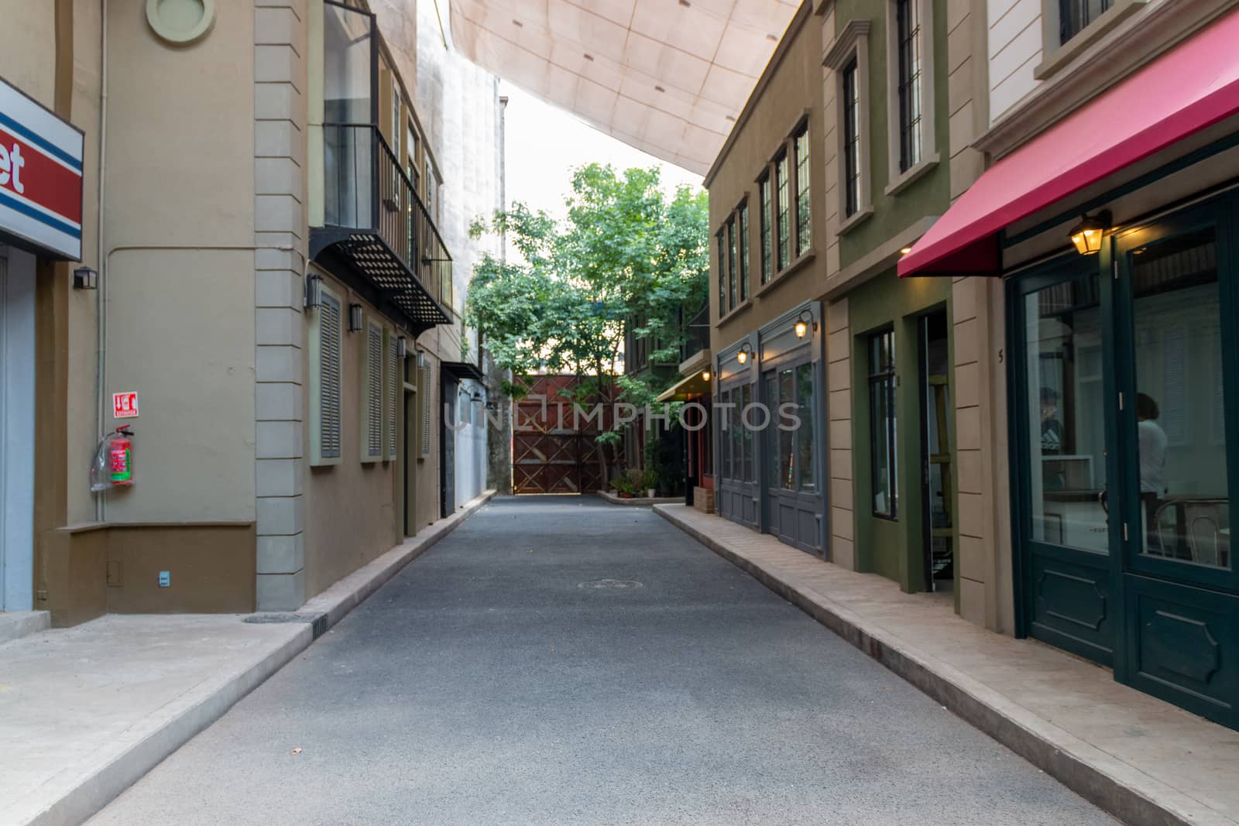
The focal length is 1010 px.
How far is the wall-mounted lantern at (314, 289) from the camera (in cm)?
938.3
